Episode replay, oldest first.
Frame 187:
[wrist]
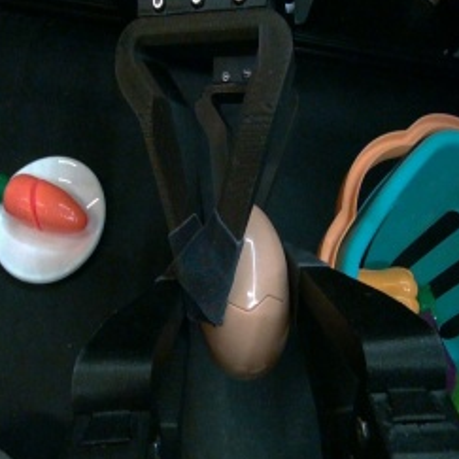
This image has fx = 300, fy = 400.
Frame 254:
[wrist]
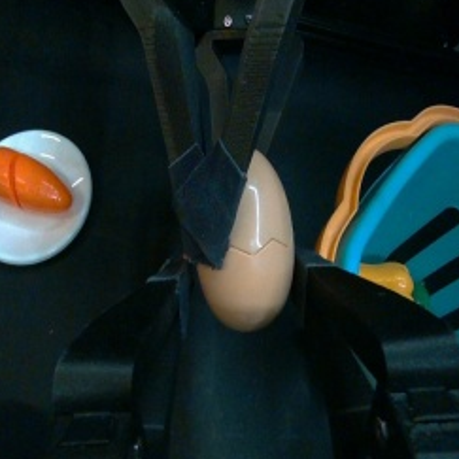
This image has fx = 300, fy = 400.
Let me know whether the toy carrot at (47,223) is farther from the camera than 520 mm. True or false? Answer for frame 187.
false
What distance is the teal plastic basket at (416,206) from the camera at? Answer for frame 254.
approx. 267 mm
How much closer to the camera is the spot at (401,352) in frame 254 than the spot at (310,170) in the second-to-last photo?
304 mm
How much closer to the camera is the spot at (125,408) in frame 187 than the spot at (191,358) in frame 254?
190 mm
